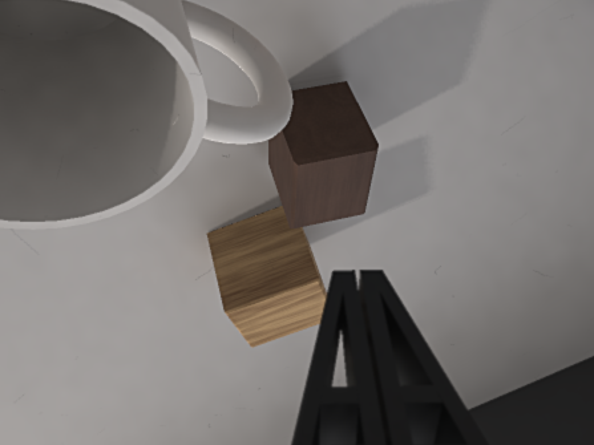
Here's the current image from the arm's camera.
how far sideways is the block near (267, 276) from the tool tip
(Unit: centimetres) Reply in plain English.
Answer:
With respect to the gripper tips, the lateral displacement of the block near (267, 276) is 1.3cm to the left.
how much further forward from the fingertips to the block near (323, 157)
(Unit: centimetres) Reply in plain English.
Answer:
The gripper's remaining advance to be level with the block near (323, 157) is 11.6cm.
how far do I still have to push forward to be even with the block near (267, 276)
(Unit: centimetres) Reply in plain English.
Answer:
Looking down the gripper's axis, the fingertips are behind the block near (267, 276) by 13.1cm.
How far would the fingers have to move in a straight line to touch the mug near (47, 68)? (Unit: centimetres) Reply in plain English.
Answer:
The gap between the jaw tips and the mug near (47, 68) is about 13.3cm.
